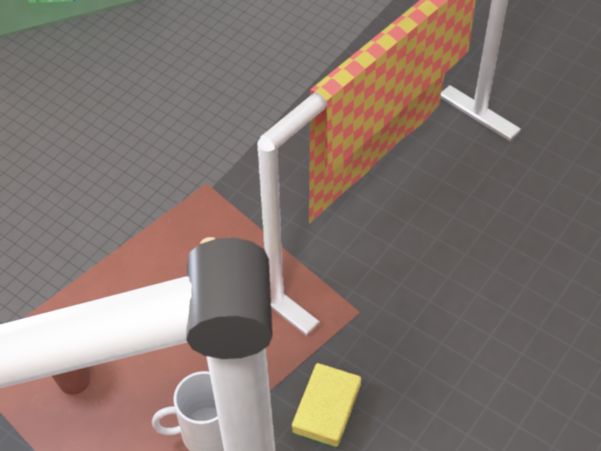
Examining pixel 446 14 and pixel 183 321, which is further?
pixel 446 14

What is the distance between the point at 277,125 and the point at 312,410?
436mm

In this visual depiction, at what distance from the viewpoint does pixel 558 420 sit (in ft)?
5.237

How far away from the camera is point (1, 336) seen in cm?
102.0

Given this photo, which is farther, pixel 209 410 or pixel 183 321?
pixel 209 410

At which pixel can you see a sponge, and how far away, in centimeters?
[326,406], 158.0 centimeters

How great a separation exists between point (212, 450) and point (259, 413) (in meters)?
0.448

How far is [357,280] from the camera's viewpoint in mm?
1746

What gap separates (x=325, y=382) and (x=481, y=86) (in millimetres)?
615

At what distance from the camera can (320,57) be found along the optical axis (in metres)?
3.246

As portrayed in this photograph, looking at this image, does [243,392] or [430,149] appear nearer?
[243,392]

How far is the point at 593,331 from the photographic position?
1.685 metres

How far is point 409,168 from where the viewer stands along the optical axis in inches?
74.09

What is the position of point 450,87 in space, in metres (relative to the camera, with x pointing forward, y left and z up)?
(1.976, -0.275, 0.253)

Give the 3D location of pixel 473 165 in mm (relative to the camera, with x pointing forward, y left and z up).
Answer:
(1884, -303, 104)

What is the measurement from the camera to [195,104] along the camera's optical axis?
3.140 metres

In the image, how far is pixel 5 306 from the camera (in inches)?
107.81

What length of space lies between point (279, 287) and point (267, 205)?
21.3 cm
